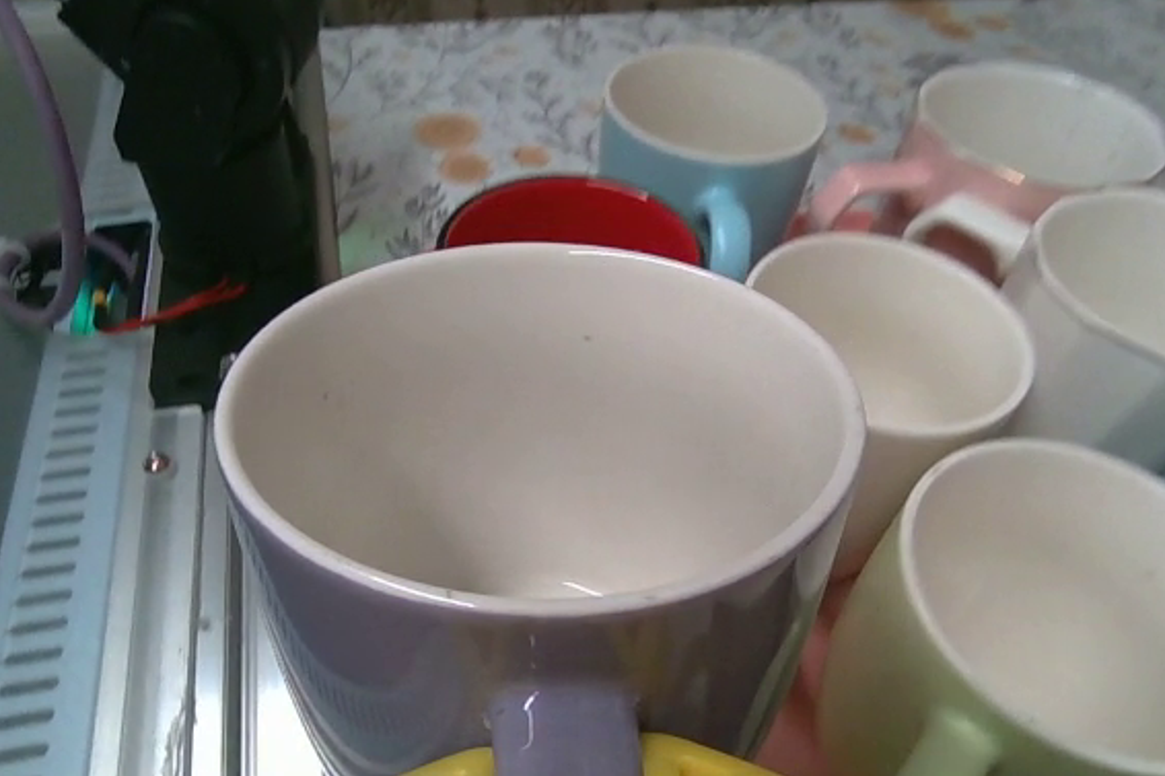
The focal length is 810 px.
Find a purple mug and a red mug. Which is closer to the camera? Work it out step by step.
Purple mug: pixel (540, 476), depth ≈ 16.4 cm
Red mug: pixel (536, 208), depth ≈ 28.9 cm
Comparison: 16.4 < 28.9
Closer to the camera: purple mug
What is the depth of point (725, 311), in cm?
13.3
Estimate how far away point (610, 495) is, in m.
0.164
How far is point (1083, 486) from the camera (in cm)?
20.0
